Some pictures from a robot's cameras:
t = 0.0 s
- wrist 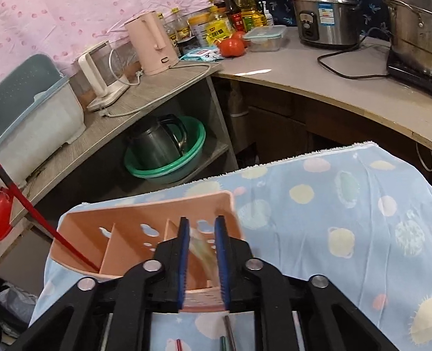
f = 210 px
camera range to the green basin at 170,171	27.6 inches.
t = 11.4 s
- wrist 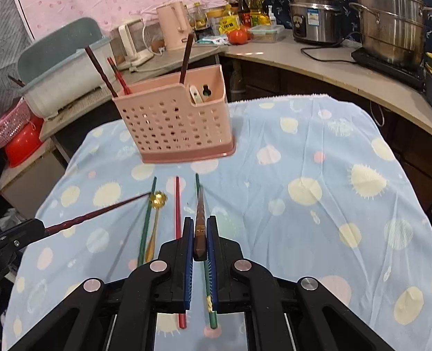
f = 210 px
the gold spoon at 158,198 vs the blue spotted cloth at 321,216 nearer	The blue spotted cloth.
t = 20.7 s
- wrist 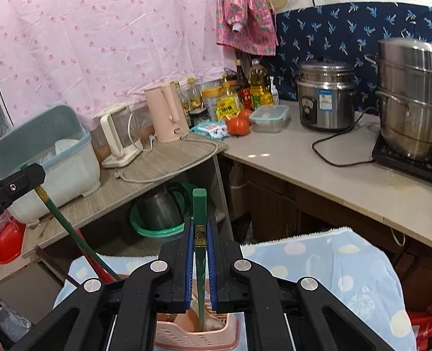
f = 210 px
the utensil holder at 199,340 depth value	9.1 inches.
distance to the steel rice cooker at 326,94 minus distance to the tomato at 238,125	-7.7 inches.
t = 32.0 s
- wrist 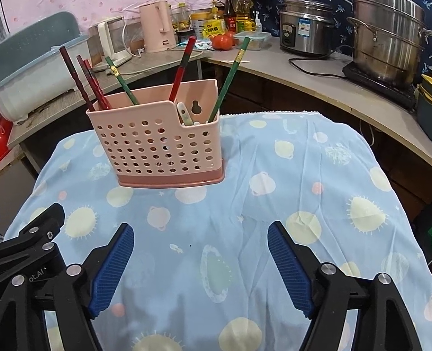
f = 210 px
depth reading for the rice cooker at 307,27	25.6 inches.
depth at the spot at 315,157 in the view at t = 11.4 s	12.7 inches.
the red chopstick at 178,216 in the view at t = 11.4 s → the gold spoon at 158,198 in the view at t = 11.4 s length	1.8 inches.
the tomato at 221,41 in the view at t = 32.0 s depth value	31.8 inches.
